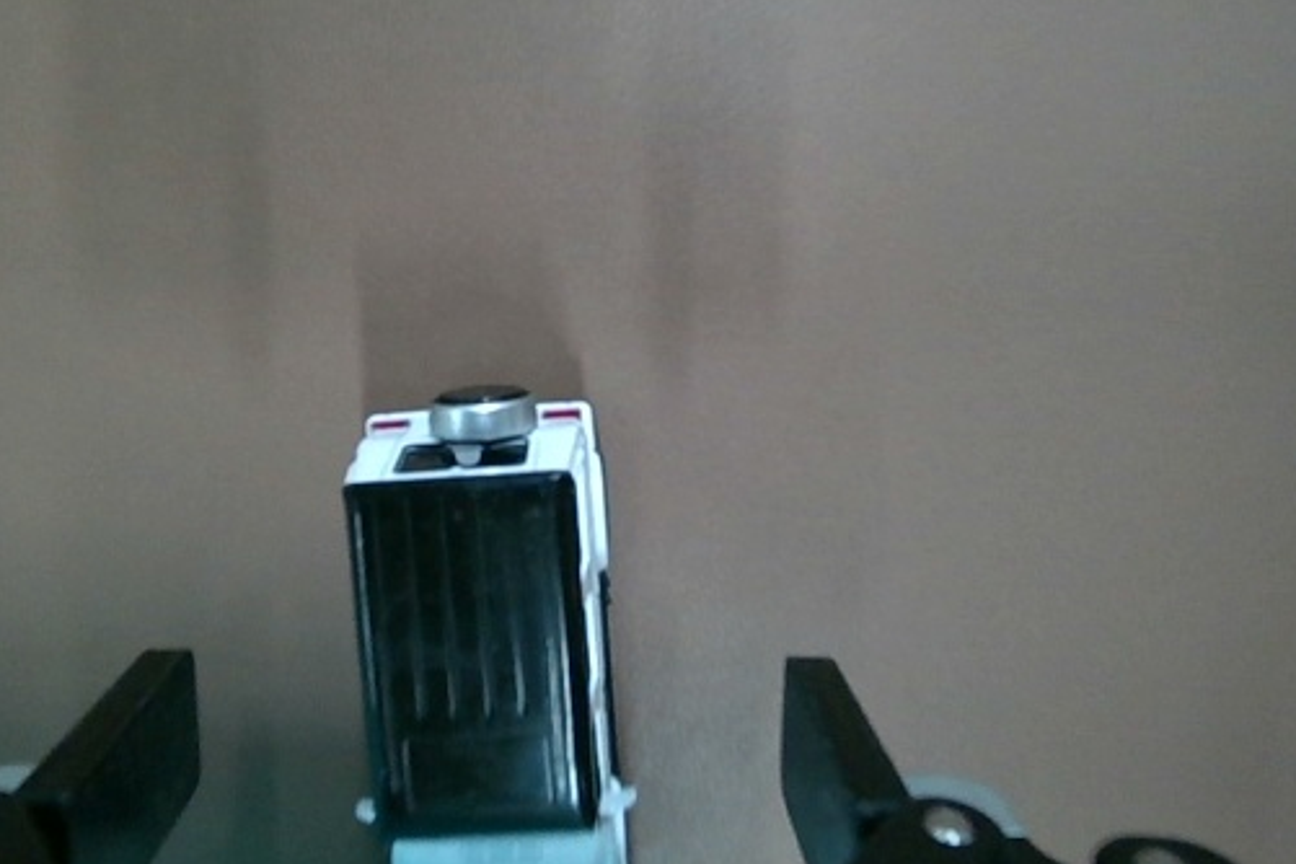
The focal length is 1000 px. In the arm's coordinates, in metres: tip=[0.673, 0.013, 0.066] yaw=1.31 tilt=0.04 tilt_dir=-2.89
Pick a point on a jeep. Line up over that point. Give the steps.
Jeep: at (479, 658)
Going straight down, the gripper lands at: (504, 647)
Error right in the image: about -0.005 m
Error up in the image: about -0.002 m
Image right, in the arm's axes = (cos(yaw), sin(yaw)) = (cos(1.31), sin(1.31)) = (0.258, 0.966)
Image up, in the arm's axes = (-sin(yaw), cos(yaw)) = (-0.966, 0.258)
Move = error right * image right + error up * image up = -0.005 * (0.258, 0.966) + (-0.002) * (-0.966, 0.258) = (0.001, -0.005) m
Goal = tip + move = (0.673, 0.013) + (0.001, -0.005) = (0.674, 0.008) m
Length of the move = sqrt(0.001^2 + (-0.005)^2) = 0.005 m
Lined up to begin with (within 0.02 m)? 0.005 < 0.02, so yes
